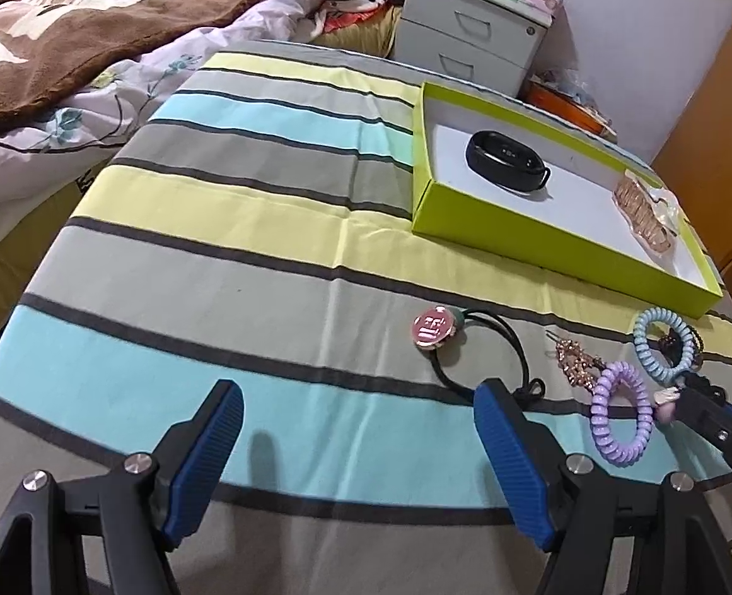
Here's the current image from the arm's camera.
Could you figure out which of the spot at pixel (497, 147) and the spot at pixel (99, 328) is farther away? The spot at pixel (497, 147), it's more distant.
Less than 40 cm between the lens and the spot at pixel (214, 316)? Return a boolean. true
In this picture, how far from the camera is the spot at pixel (372, 205)? Depth: 21.4 cm.
farther from camera: the spot at pixel (61, 451) than the spot at pixel (485, 481)? Return a boolean. false
Could you estimate how far the spot at pixel (627, 9) is from the camera? 83.6 cm.
In the actual world, the spot at pixel (99, 328) is how far from the spot at pixel (214, 316)? ~5.2 cm
I'd like to know the distance between the spot at pixel (485, 481) and the spot at pixel (497, 147). Estimated: 24.2 cm.
Give me the direct distance from the spot at pixel (372, 205) to the spot at pixel (61, 451). That's roughly 19.5 cm.
